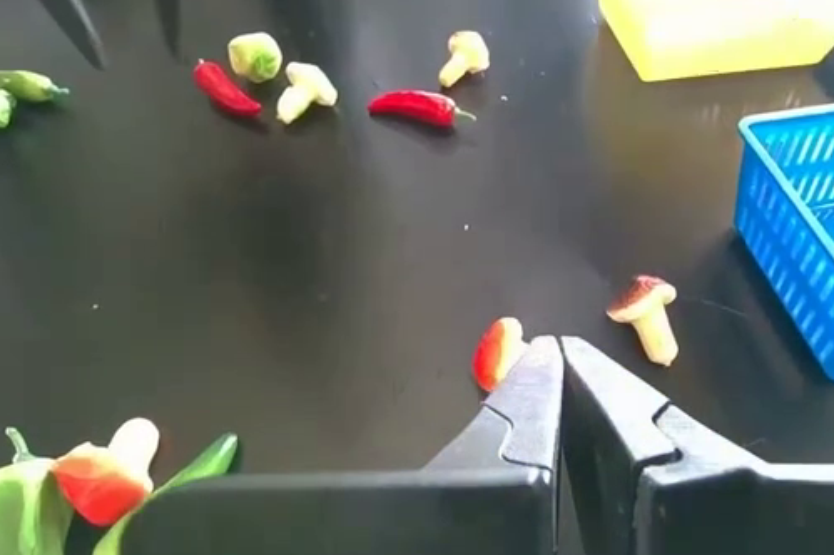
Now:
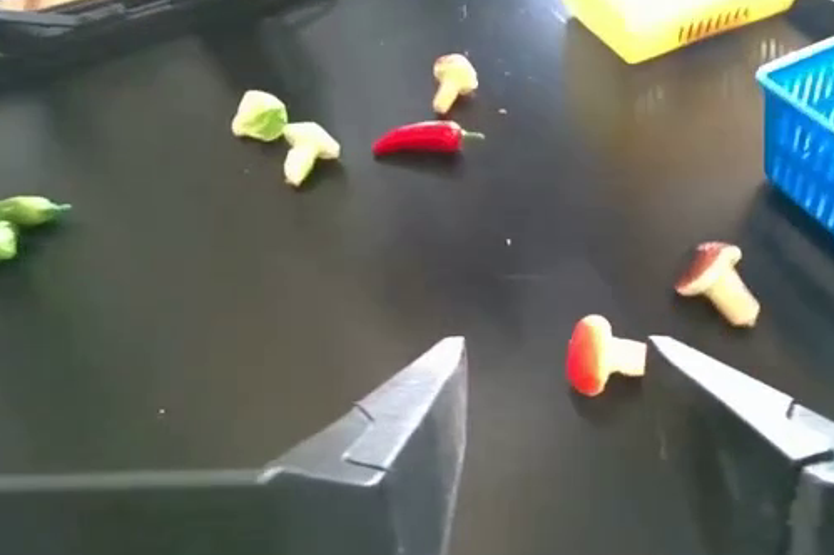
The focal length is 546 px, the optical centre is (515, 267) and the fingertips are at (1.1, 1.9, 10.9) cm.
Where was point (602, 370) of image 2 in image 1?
[501, 370]
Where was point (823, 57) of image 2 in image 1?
[814, 121]
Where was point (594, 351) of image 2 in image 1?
[500, 352]
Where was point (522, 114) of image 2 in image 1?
[523, 105]
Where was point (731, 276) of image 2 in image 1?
[659, 314]
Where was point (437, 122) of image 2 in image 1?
[433, 94]
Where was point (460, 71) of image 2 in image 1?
[473, 49]
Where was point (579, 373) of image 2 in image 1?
[482, 369]
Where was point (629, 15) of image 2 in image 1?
[649, 33]
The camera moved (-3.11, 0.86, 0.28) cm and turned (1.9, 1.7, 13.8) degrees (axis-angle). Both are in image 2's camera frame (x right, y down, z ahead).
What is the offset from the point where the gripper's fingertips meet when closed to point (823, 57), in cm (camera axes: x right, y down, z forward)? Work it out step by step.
Same point in image 1: (814, 121)
Lens distortion: small
Without the rotation = (814, 121) rotated by (-1.9, -1.7, -13.8) degrees = (751, 79)
Disparity in x = 751 - 823 = -72 px
Pixels from centre = 751 - 515 = 236 px
Depth = (focal length × move right - pixels from centre × move ahead) / disparity = (546 × (-3.11) - 236 × 0.28) / (-72) = (-1698.06 - 66.08) / (-72) = -1764.14 / (-72) = 24.5 cm
Right of the camera ≈ 13.9 cm
Down from the camera ≈ -9.6 cm
From the fingertips = (right, down, depth) - fingertips = (13.9, -9.6, 24.5) - (1.1, 1.9, 10.9) = (12.8, -11.5, 13.6) cm
Between the fingers? no
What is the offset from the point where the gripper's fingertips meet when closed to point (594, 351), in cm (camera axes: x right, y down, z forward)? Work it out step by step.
Same point in image 1: (500, 352)
Lens distortion: small
Without the rotation = (500, 352) rotated by (-1.9, -1.7, -13.8) degrees = (507, 374)
Disparity in x = 507 - 594 = -87 px
Pixels from centre = 507 - 515 = -8 px
Depth = (focal length × move right - pixels from centre × move ahead) / disparity = (546 × (-3.11) - (-8) × 0.28) / (-87) = (-1698.06 - (-2.24)) / (-87) = -1695.82 / (-87) = 19.5 cm
Right of the camera = (x - centre x) × depth / focal length = (594 - 515) × 19.5 / 546 = 2.8 cm
Down from the camera = (y - centre y) × depth / focal length = (351 - 267) × 19.5 / 546 = 3.0 cm
From the fingertips = (right, down, depth) - fingertips = (2.8, 3.0, 19.5) - (1.1, 1.9, 10.9) = (1.7, 1.1, 8.6) cm
Between the fingers? no
